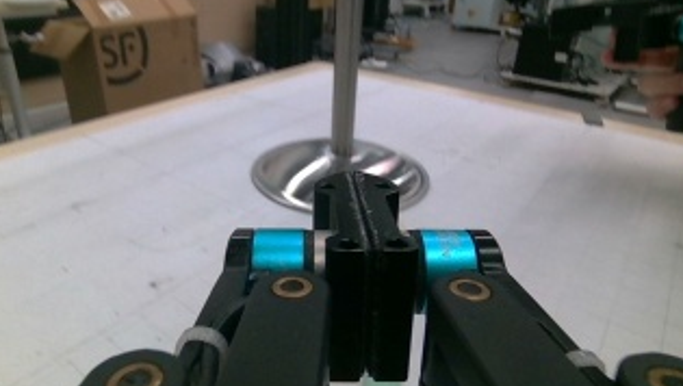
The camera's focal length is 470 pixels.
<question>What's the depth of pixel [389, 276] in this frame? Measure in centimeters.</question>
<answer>7.7 cm</answer>
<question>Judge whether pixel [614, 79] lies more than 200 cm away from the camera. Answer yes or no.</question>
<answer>Yes</answer>
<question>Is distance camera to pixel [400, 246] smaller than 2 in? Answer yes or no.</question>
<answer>No</answer>
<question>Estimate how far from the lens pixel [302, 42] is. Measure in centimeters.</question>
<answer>152.7 cm</answer>
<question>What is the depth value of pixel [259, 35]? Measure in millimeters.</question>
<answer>3321 mm</answer>
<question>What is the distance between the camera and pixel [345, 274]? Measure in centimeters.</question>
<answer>7.8 cm</answer>
